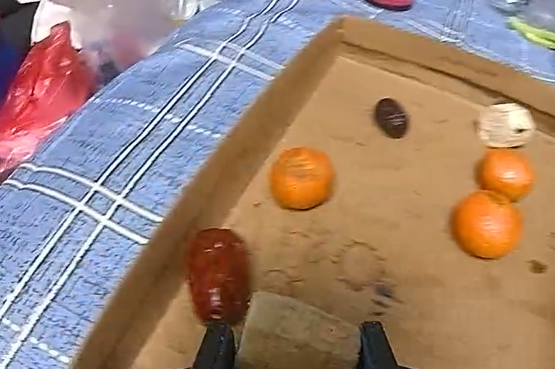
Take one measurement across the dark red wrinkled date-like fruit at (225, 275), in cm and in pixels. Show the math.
Real span ≈ 2.6 cm
Edges: (187, 275), (249, 275)
Span in the image = 249 − 187 = 62 px
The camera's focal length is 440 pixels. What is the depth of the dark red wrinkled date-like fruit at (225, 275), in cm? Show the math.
Depth = focal length × real span / span in the image = 440 × 2.6 / 62 = 18.5 cm
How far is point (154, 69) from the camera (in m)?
0.288
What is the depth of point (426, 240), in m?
0.221
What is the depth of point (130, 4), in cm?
61.3
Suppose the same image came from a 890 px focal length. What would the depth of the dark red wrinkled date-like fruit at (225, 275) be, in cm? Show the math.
Depth = focal length × real span / span in the image = 890 × 2.6 / 62 = 37.3 cm
